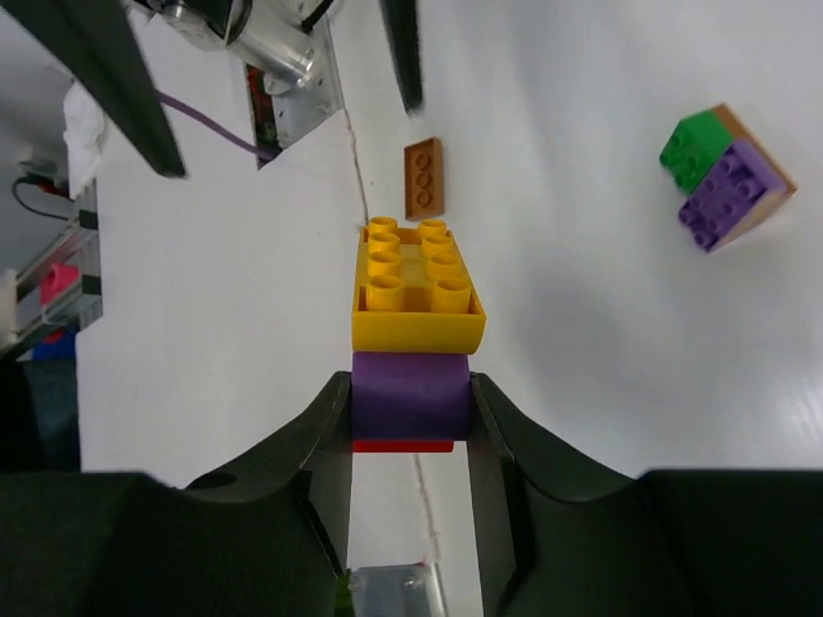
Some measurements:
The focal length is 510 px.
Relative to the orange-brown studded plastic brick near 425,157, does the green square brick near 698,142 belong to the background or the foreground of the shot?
the foreground
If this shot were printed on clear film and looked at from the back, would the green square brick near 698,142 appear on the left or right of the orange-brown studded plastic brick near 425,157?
left
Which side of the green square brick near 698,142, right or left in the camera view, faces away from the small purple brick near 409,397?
right
